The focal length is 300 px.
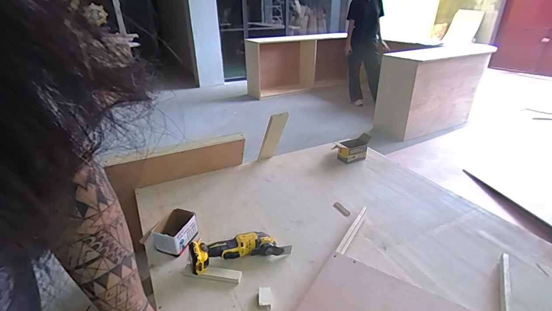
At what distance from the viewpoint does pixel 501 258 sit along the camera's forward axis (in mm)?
923

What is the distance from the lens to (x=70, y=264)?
0.36 m

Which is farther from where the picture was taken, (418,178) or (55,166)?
(418,178)

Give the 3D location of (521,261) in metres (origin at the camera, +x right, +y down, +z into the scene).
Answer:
(0.766, 0.332, 0.922)

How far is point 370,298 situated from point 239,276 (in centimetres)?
36.8

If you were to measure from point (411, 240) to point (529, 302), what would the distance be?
322 mm

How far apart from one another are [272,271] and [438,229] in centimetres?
62.0

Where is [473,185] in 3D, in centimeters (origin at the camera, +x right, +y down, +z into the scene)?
(141.0, 21.4, 211.6)

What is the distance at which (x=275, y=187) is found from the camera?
4.373ft

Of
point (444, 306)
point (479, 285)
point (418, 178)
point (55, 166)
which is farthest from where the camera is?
point (418, 178)

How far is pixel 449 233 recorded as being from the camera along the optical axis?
1.05 meters

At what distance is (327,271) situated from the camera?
853 millimetres

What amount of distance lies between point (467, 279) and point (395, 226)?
0.26 m

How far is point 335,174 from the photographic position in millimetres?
1426

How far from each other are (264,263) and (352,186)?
1.906 ft

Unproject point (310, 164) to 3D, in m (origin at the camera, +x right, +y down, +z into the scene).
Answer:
(0.177, 0.046, 1.509)

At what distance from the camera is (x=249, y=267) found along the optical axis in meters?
0.90

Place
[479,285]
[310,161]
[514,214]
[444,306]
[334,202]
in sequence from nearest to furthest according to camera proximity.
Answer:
[444,306], [479,285], [334,202], [310,161], [514,214]

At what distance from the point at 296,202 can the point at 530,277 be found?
776 mm

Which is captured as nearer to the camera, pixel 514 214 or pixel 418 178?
pixel 418 178

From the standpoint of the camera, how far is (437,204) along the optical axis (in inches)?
47.21

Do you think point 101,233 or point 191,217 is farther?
point 191,217

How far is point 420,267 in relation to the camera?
91.1cm
